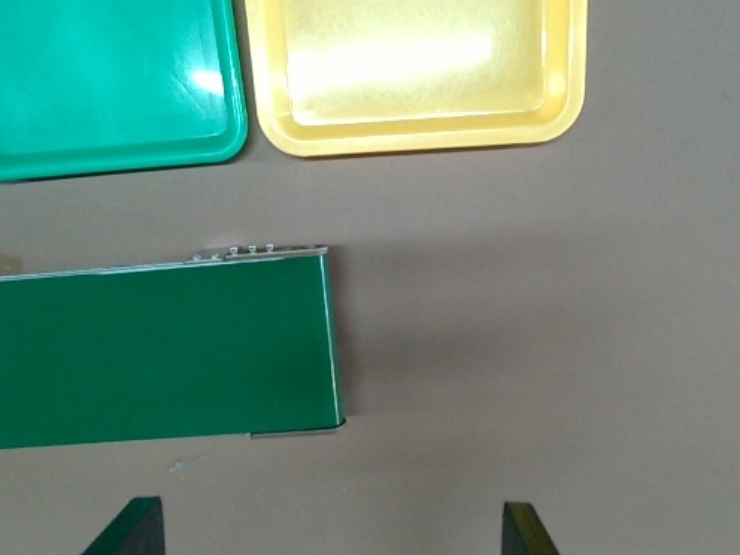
depth reading for the spot at pixel <633, 391> = 21.7 inches
the spot at pixel <85, 287> z-depth = 18.4 inches
measured distance the spot at pixel <85, 287> to the spot at pixel <287, 294> = 6.4 inches
distant one of the spot at pixel <290, 166>, the spot at pixel <58, 513> = the spot at pixel <58, 513>
which nearer the spot at pixel <661, 354> or the spot at pixel <287, 294> = the spot at pixel <287, 294>
sensor-to-spot at pixel <187, 427> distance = 19.3 inches
